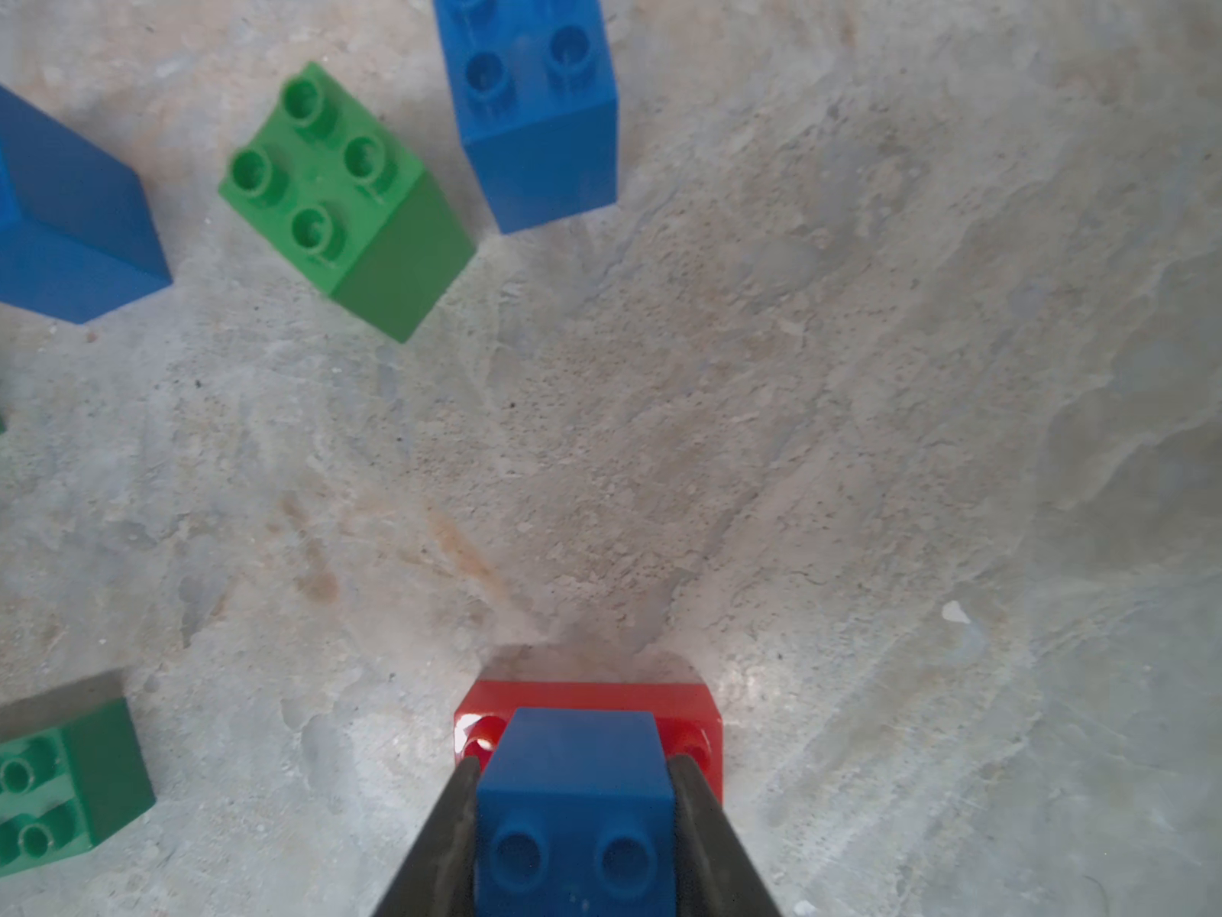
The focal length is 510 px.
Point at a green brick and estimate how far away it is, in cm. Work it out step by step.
Location: (324, 183)
Edges: (295, 266), (405, 148)
Size in pixels = √((405 - 295)² + (266 - 148)²) = 161 px
True size ≈ 3.0 cm
Distance = focal length × true size / size in pixels = 510 × 3.0 / 161 = 9.5 cm
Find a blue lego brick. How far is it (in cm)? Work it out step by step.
Location: (573, 794)
Edges: (477, 812), (674, 812)
Size in pixels = 674 - 477 = 197 px
True size ≈ 2.8 cm
Distance = focal length × true size / size in pixels = 510 × 2.8 / 197 = 7.2 cm
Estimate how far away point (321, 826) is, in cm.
14.1
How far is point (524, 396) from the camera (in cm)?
13.3
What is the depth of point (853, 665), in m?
0.13
